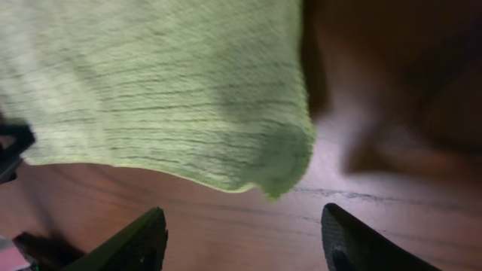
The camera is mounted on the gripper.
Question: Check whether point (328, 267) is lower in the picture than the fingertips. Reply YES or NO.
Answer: YES

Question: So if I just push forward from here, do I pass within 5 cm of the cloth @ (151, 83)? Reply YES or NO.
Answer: NO

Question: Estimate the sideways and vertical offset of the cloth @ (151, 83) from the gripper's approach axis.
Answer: left by 5.0 cm and up by 4.0 cm

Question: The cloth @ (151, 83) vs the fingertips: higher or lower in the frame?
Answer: higher

